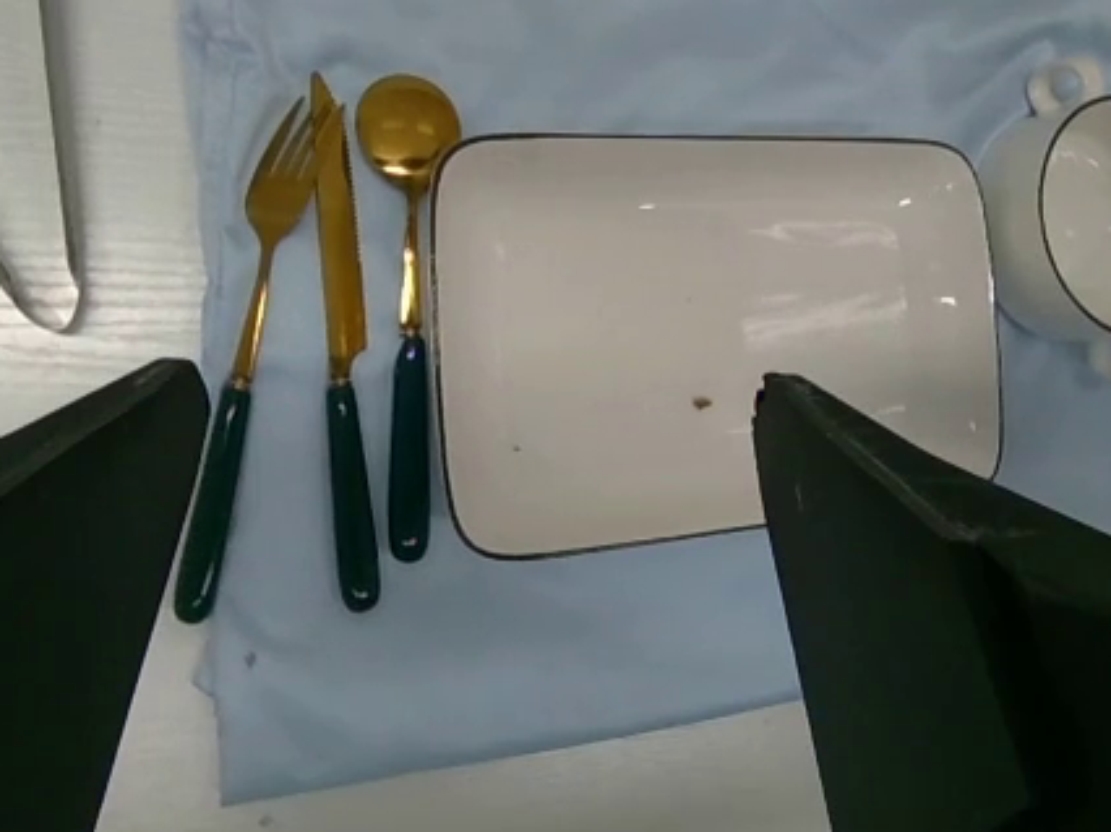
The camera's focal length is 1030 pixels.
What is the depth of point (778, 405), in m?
0.139
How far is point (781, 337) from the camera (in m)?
0.424
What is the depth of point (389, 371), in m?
0.380
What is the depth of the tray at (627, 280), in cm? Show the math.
Actual size: about 15.3 cm
Edge pixels: (704, 138), (725, 529)
Size in pixels = sqrt((725 - 704)^2 + (529 - 138)^2) = 392 px
Distance = focal length * actual size / size in pixels = 1030 * 15.3 / 392 = 40.2 cm
